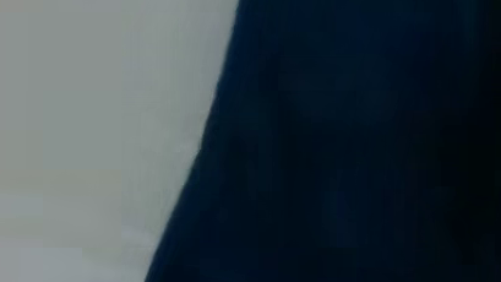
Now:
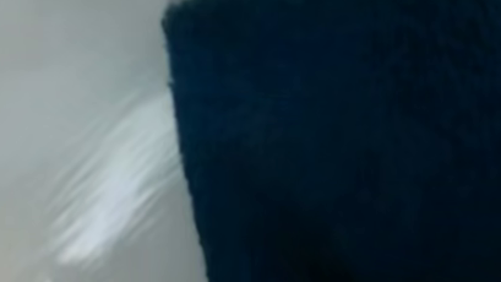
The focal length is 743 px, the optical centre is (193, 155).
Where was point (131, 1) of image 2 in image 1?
out of view
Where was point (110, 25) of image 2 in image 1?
out of view
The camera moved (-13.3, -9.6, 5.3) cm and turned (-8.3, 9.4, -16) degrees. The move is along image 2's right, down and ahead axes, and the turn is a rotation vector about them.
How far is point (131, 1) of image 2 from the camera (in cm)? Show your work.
Same point in image 1: out of view, so can't triangulate
Depth by eye ≈ 11.2 cm
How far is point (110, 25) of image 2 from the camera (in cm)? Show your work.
Same point in image 1: out of view, so can't triangulate
Depth by eye ≈ 11.3 cm
